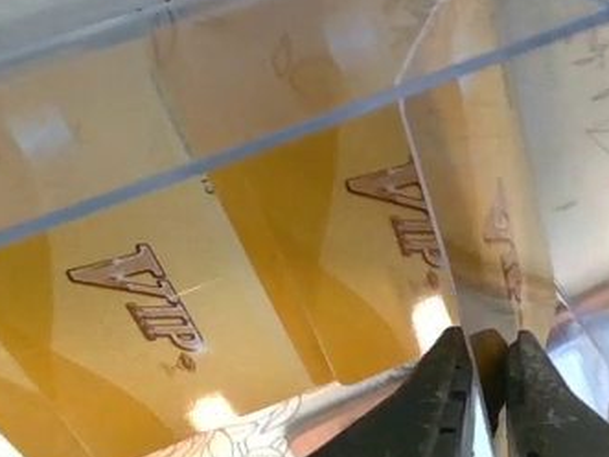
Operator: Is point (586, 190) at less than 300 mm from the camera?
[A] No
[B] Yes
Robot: [B] Yes
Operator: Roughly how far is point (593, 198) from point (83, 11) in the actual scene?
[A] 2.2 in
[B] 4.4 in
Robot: [B] 4.4 in
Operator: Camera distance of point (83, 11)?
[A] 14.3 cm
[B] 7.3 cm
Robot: [A] 14.3 cm
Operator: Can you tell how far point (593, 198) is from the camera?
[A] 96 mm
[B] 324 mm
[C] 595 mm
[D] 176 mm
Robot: [D] 176 mm
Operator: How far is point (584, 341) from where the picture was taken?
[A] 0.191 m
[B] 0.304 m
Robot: [A] 0.191 m
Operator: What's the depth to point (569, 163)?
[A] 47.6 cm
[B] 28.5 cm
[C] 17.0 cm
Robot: [C] 17.0 cm
